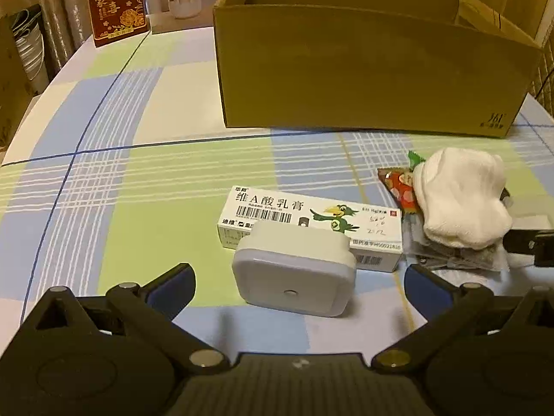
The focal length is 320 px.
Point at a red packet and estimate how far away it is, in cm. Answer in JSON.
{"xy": [113, 2], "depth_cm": 41.7}
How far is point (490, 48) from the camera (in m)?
0.248
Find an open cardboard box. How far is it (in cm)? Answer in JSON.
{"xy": [373, 58], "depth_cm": 26.1}
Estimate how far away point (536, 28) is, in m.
0.744
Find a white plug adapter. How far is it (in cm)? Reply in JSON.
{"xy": [293, 277], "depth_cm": 15.7}
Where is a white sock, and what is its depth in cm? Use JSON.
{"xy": [463, 198], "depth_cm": 20.1}
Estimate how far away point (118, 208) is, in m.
0.243
